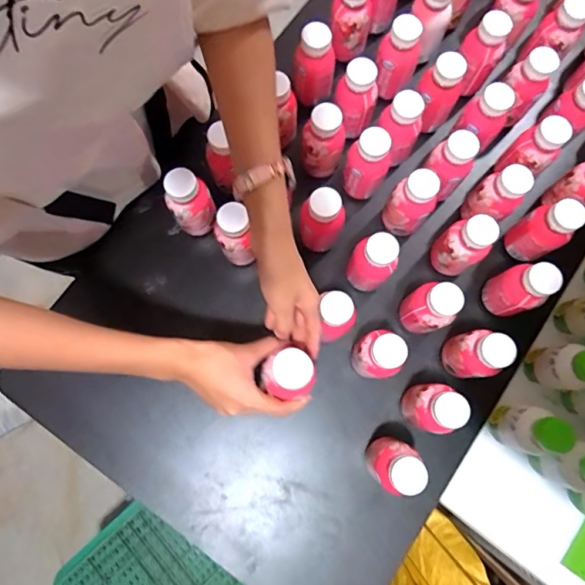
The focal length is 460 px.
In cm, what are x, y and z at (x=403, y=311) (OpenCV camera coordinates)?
(15.1, 2.5, 61.9)

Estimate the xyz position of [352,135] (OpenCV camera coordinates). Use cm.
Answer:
(9.1, -23.6, 69.1)

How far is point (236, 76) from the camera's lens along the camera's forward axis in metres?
0.41

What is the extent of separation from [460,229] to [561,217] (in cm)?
12.5

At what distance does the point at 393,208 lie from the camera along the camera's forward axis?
0.63m

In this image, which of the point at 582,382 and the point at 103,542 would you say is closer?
the point at 582,382

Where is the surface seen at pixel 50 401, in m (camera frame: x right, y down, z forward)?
(-0.340, 0.153, 0.646)

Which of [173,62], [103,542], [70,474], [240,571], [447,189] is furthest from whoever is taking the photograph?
[70,474]

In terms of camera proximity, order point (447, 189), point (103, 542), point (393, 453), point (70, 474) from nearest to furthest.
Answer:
1. point (393, 453)
2. point (447, 189)
3. point (103, 542)
4. point (70, 474)

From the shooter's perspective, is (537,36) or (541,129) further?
(537,36)

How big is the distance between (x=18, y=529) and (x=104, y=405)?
946 millimetres

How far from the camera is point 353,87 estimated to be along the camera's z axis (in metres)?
0.62

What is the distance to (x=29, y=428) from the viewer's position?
4.677 feet

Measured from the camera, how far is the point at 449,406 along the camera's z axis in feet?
1.71

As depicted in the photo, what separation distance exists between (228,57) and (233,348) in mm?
283

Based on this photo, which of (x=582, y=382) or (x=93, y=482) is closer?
(x=582, y=382)

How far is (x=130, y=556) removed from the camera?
3.297 feet

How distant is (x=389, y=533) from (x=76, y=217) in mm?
587

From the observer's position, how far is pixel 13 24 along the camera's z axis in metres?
0.25

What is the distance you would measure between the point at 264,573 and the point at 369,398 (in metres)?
0.26

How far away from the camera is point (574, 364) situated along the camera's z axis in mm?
573

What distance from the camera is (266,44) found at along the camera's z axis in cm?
41.0

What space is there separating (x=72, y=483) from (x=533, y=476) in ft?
4.20
